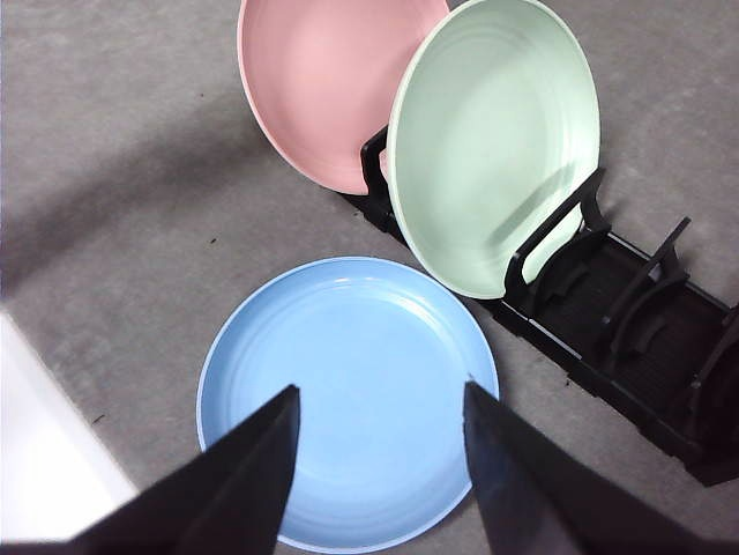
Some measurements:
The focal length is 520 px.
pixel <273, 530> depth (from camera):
10 centimeters
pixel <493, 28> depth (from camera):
34 centimeters
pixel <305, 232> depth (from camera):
44 centimeters
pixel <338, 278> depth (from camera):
40 centimeters
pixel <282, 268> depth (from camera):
42 centimeters
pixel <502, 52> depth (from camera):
36 centimeters
